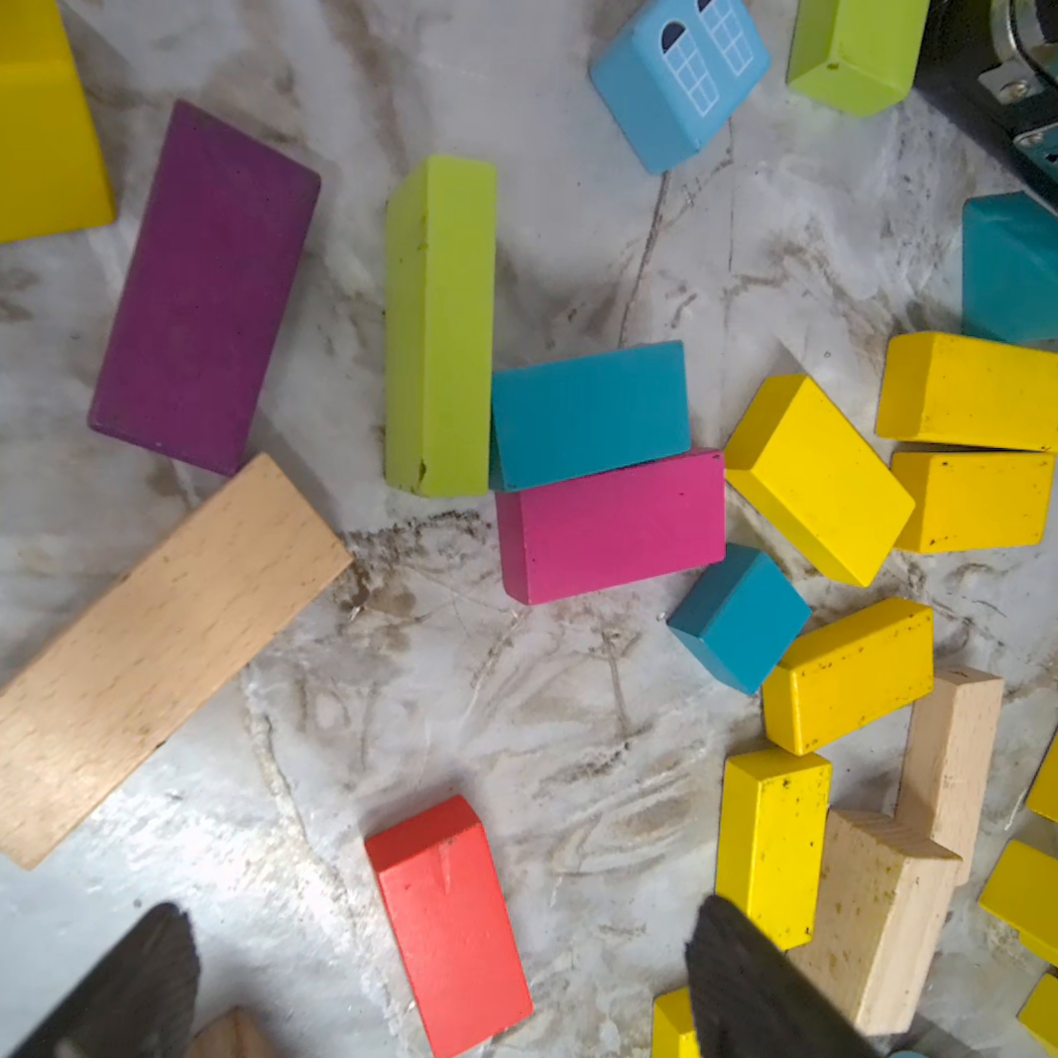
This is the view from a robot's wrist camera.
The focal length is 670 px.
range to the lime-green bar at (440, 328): 13.0 cm
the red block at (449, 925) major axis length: 6.1 cm
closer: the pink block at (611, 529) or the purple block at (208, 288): The purple block
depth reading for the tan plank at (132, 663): 13.5 cm
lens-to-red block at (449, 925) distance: 17.0 cm
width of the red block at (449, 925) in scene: 2.9 cm
